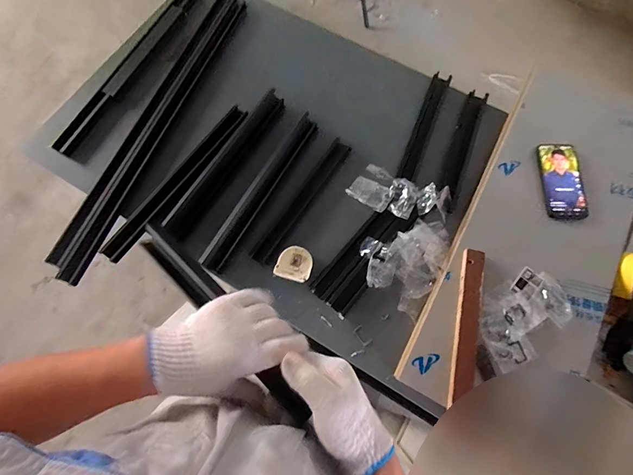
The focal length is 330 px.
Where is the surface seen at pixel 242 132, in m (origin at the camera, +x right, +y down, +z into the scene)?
(-0.164, -0.232, 0.737)

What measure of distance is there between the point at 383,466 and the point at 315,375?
108 millimetres

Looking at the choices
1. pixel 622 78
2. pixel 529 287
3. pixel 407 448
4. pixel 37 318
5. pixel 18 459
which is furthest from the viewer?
pixel 622 78

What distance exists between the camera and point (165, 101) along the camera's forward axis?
0.783 metres

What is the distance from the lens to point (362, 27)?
1.905 metres

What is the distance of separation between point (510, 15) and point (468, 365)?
80.22 inches

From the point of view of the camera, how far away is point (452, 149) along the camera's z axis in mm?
739

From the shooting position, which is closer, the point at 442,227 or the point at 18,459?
the point at 18,459

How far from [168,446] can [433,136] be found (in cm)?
71.7

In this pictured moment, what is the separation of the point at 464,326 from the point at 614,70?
6.755 feet

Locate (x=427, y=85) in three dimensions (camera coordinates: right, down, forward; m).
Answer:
(0.263, -0.360, 0.787)

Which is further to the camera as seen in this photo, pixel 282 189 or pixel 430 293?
pixel 282 189

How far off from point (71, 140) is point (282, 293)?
0.621 metres

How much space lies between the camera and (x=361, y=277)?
640 millimetres

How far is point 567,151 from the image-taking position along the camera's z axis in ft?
2.241

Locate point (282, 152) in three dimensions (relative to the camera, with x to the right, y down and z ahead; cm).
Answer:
(-7.3, -17.9, 70.5)

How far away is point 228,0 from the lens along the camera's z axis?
871mm

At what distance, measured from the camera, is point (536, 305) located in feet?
1.958

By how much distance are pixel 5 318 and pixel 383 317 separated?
1787 millimetres

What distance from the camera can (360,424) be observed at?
12.89 inches

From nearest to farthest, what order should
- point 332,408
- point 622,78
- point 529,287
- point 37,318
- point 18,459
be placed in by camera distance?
point 18,459, point 332,408, point 529,287, point 37,318, point 622,78

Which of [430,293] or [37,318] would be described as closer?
[430,293]

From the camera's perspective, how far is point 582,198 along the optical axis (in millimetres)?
654
